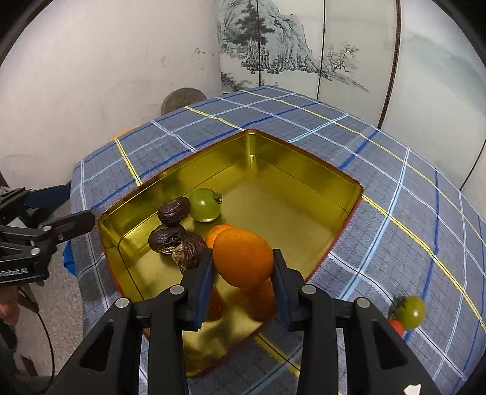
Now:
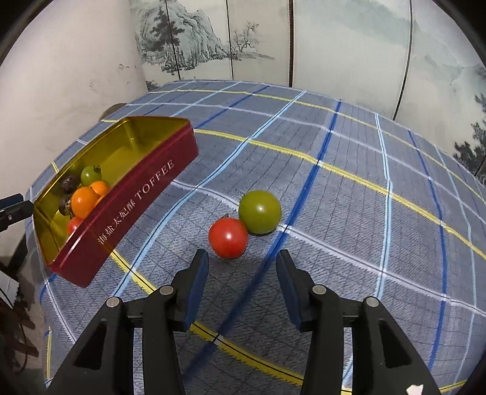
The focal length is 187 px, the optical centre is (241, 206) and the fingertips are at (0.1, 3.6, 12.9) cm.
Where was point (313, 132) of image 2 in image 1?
[429, 216]
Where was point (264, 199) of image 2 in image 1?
[418, 305]
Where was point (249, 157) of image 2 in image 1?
[392, 240]
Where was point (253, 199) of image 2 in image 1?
[411, 304]
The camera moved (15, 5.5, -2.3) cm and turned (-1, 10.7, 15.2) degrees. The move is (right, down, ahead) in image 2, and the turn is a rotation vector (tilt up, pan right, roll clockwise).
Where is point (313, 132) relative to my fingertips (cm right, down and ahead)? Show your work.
Same point in image 1: (429, 216)
Lens distortion: too large to triangulate
Depth by eye ≈ 27.0 cm
Right of the camera ≈ 11.7 cm
Down from the camera ≈ -12.0 cm
From the fingertips = (right, down, depth) - fingertips = (11.7, -12.0, 27.0) - (0.1, 3.6, 12.9) = (11.6, -15.6, 14.1) cm
Between the fingers? no
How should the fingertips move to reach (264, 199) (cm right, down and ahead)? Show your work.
Same point in image 1: (418, 305)
Lens distortion: too large to triangulate
Depth by eye ≈ 14.5 cm
Right of the camera = (x - centre x) × depth / focal length = (264 - 241) × 14.5 / 187 = 1.8 cm
Down from the camera = (y - centre y) × depth / focal length = (199 - 206) × 14.5 / 187 = -0.5 cm
From the fingertips = (right, down, depth) - fingertips = (1.8, -0.5, 14.5) - (0.1, 3.6, 12.9) = (1.7, -4.1, 1.6) cm
Between the fingers? no
